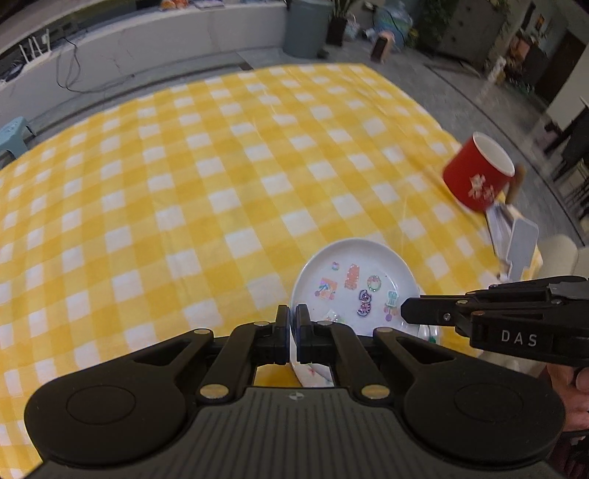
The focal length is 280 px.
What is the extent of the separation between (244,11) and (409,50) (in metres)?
1.726

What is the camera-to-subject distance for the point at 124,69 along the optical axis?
1070mm

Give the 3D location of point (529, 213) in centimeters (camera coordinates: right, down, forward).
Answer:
(132.5, -18.0, 112.7)

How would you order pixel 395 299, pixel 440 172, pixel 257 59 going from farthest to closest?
pixel 257 59 → pixel 440 172 → pixel 395 299

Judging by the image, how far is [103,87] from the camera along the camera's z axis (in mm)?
1065

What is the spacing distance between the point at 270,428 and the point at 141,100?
514mm

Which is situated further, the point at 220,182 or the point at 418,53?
the point at 418,53

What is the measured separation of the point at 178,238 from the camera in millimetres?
267

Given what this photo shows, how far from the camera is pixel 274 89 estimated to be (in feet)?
1.415

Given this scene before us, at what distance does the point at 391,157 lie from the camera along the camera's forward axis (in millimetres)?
385

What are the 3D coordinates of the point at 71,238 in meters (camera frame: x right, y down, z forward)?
(-0.262, -0.008, 0.242)

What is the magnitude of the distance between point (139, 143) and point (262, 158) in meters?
0.182

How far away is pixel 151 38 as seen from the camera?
1011mm

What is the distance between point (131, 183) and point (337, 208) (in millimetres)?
255

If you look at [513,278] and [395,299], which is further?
[513,278]

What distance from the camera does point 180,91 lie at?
397 mm

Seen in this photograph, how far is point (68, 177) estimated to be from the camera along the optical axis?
0.918ft

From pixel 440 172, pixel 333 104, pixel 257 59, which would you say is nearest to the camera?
pixel 440 172

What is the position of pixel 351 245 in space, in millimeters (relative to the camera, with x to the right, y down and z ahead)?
(37, 0, 179)

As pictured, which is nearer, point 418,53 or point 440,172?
point 440,172

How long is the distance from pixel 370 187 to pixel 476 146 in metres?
0.167

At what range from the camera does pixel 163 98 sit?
383mm

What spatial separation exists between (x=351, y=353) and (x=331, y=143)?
34.6 centimetres
